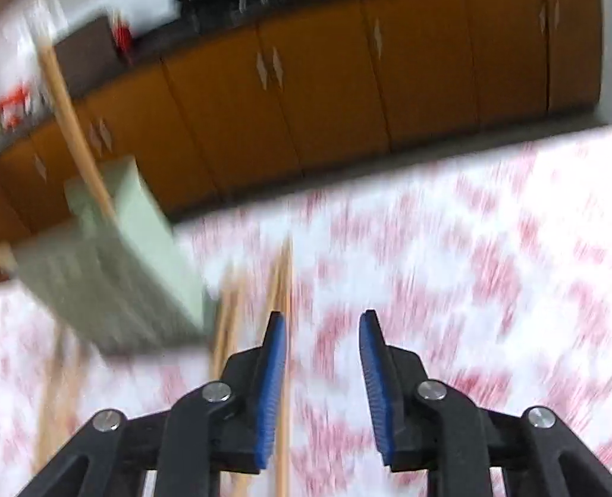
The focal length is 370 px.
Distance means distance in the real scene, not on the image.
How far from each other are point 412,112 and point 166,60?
0.96m

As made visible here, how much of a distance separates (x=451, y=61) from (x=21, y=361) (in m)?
1.49

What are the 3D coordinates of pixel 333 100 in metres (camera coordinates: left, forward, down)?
(-0.099, 1.284, -0.550)

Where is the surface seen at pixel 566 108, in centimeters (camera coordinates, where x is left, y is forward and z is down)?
(-121.8, 130.1, -64.8)

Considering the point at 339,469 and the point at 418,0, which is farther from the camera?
the point at 418,0

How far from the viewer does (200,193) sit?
4.986 ft

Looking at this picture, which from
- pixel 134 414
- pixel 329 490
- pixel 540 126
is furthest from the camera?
pixel 540 126

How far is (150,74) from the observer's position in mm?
1143

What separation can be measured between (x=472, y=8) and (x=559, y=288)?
1.28 metres

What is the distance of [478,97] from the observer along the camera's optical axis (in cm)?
128.0

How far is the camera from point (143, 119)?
4.134ft

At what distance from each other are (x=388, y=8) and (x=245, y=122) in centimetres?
67.7

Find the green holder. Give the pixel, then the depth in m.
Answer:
[121, 274], 0.216 m

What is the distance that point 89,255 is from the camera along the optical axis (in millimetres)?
200

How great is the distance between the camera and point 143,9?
1386mm

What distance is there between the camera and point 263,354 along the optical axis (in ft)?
0.32

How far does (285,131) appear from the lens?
1356mm

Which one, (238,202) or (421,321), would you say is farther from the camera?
(238,202)
